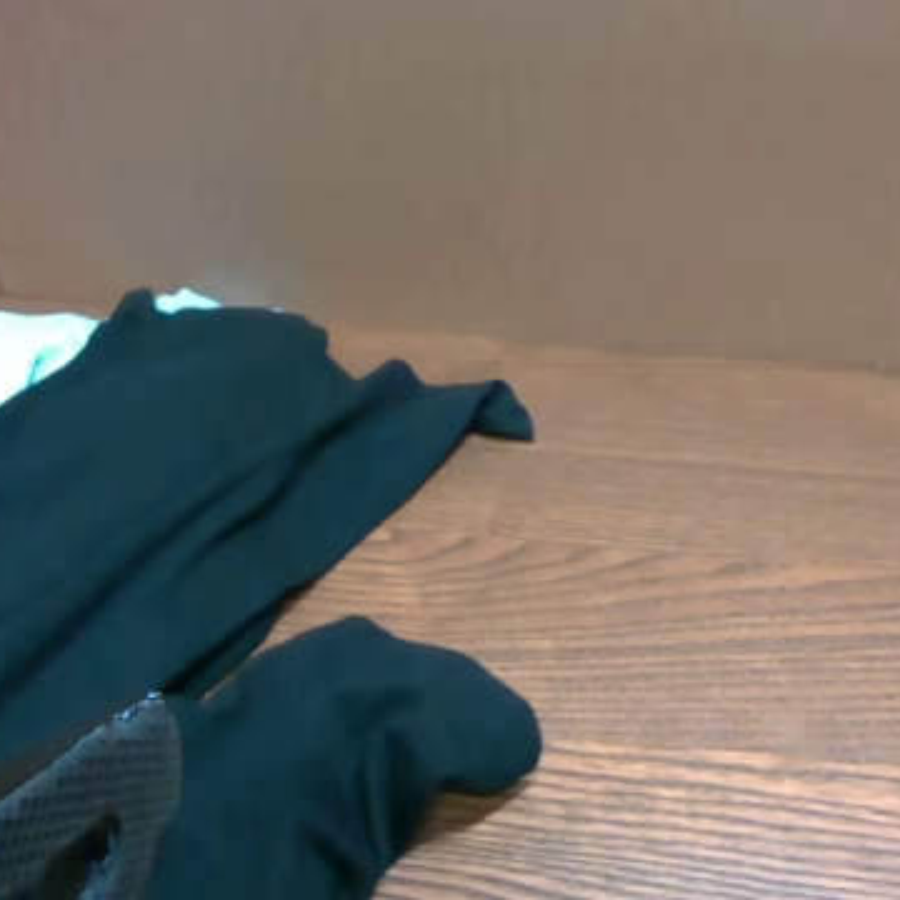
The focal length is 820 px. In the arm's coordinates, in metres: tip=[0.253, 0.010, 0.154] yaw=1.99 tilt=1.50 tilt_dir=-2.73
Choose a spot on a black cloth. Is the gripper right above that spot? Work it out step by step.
Black cloth: pixel (56, 576)
Where the gripper would land: below the image
Gap right in the image ≈ -0.184 m
Gap up in the image ≈ 0.178 m
Image right, in the arm's axes = (cos(yaw), sin(yaw)) = (cos(1.99), sin(1.99)) = (-0.407, 0.913)
Image up, in the arm's axes = (-sin(yaw), cos(yaw)) = (-0.913, -0.407)
Move = gap right · image right + gap up · image up = -0.184 · (-0.407, 0.913) + 0.178 · (-0.913, -0.407) = (-0.088, -0.240) m
Goal = tip + move = (0.253, 0.010) + (-0.088, -0.240) = (0.165, -0.230) m
Length of the move = √((-0.088)² + (-0.240)²) = 0.256 m
Lined up (within 0.02 m)? 0.256 ≥ 0.02, so no
